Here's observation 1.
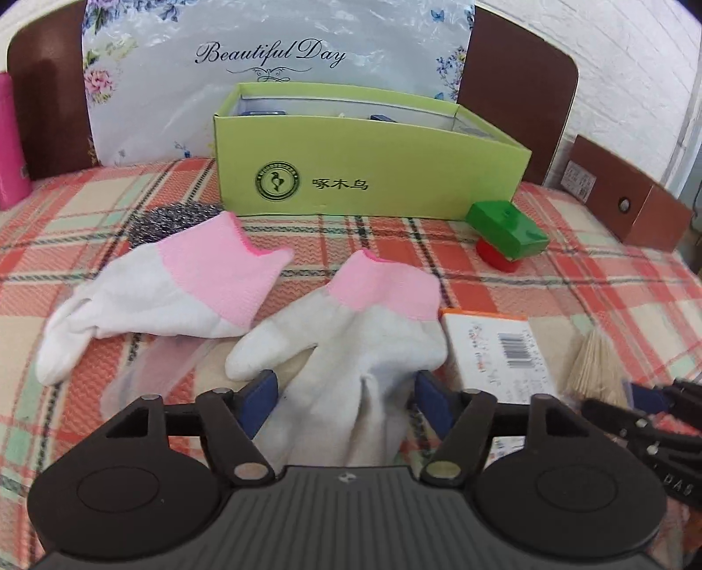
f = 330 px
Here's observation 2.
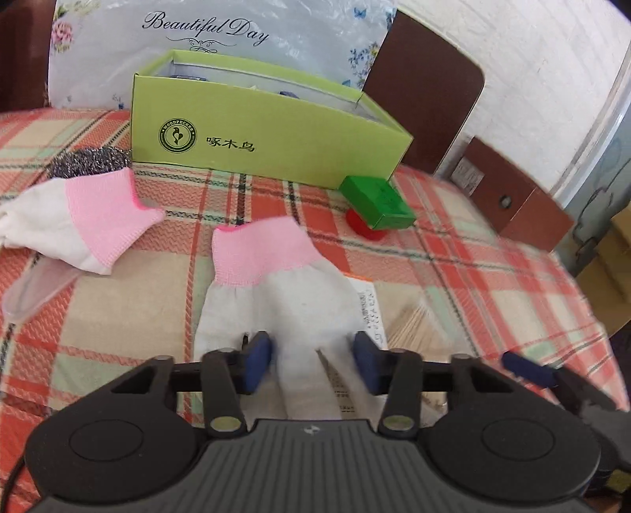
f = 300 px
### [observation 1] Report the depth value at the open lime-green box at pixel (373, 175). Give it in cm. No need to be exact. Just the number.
25

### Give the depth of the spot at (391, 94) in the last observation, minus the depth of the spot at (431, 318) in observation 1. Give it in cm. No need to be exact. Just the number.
20

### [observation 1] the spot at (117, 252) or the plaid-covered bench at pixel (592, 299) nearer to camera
spot at (117, 252)

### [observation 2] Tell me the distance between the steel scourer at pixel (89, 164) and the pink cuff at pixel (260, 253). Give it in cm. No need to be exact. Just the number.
15

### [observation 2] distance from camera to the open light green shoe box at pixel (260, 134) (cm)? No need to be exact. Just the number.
25

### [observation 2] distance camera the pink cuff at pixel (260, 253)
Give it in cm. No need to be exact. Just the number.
19

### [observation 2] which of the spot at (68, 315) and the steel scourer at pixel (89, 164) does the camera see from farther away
steel scourer at pixel (89, 164)

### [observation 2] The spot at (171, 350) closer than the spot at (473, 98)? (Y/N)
Y

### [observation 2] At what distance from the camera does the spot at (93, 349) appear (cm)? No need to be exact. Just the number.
12

